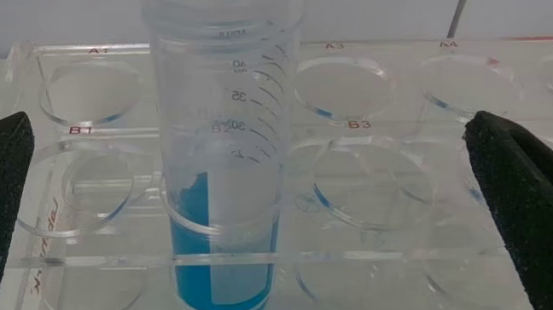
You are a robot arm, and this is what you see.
The camera's distance to point (317, 270) comes out to 20.3 centimeters.
Seen from the camera, point (377, 137) lies at a depth of 24.2 centimeters.
The camera sees point (308, 71) at a depth of 28.2 centimeters.
Measured from the camera, point (349, 280) is 20.3 centimeters away.
Straight-line distance, point (349, 280) to point (479, 13): 17.0 centimeters.
The distance from the camera to point (303, 290) is 20.0 centimeters.
Of point (313, 223) and point (479, 13), the camera is farther from point (479, 13).
A string stretched from point (377, 137) to point (308, 71) would measure 6.0 centimeters.
